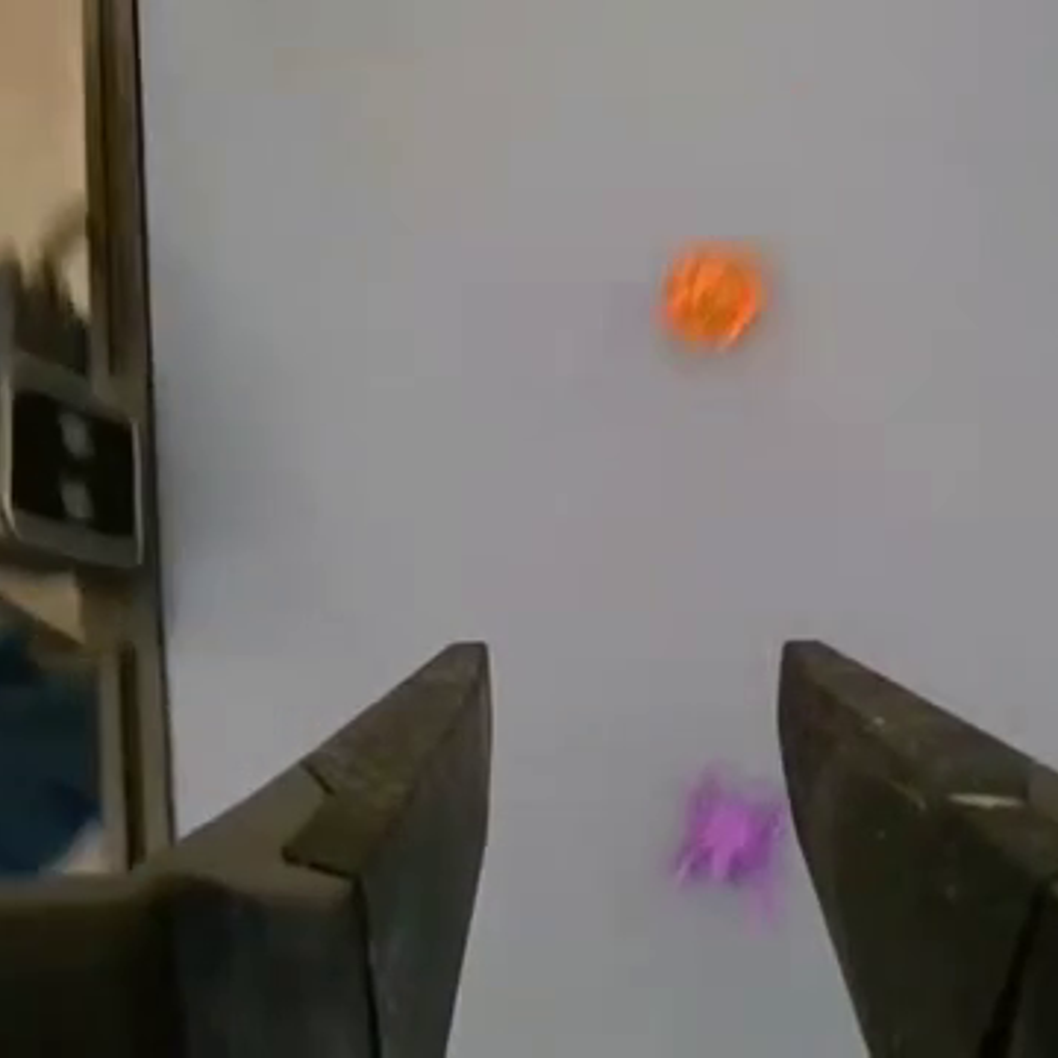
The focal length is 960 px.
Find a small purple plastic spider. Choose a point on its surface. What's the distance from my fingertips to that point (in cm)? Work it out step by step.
Where the fingertips would meet: pixel (645, 690), depth: about 10.9 cm
Small purple plastic spider: pixel (736, 821), depth: about 20.8 cm
Ahead = object depth - fingertip depth = 20.8 - 10.9 = 9.9 cm
Right of the fingertips: about 2.9 cm
Down from the fingertips: about 4.5 cm
Distance = sqrt(ahead^2 + right^2 + down^2) = sqrt(9.9^2 + 2.9^2 + 4.5^2) = 11.3 cm
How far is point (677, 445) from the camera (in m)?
0.23
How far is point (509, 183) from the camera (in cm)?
26.2
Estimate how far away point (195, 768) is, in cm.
24.9
